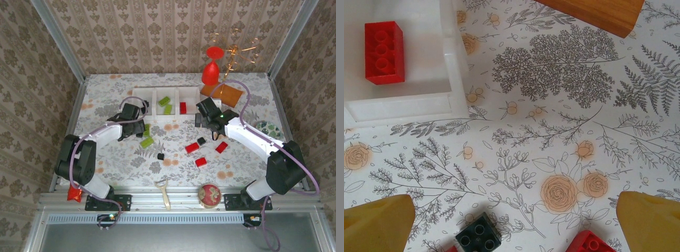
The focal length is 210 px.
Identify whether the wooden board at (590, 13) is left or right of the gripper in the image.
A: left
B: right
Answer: B
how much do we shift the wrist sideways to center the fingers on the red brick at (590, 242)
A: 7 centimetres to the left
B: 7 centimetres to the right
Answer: B
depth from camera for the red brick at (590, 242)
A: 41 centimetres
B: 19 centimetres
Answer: B
